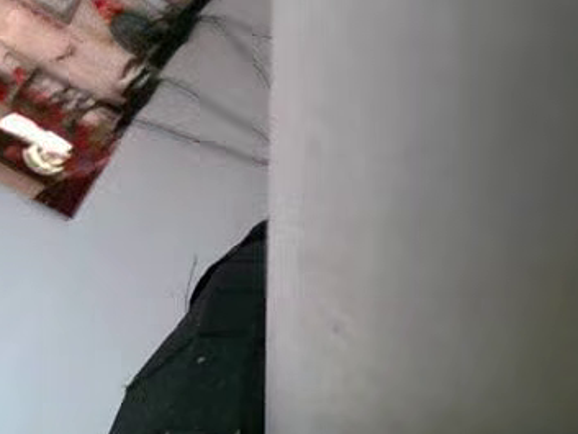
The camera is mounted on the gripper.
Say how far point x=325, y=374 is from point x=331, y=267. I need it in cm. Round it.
I get 1 cm.
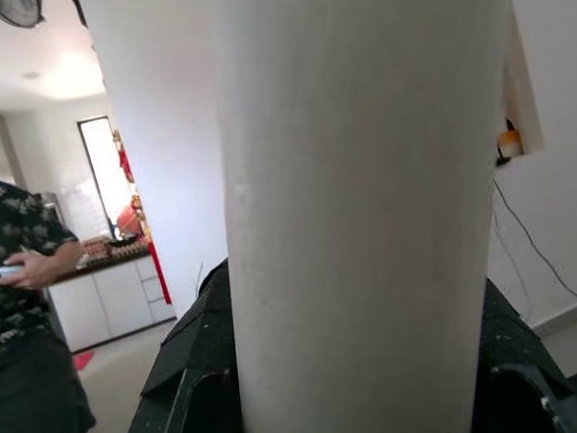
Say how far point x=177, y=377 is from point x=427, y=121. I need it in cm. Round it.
I get 5 cm.
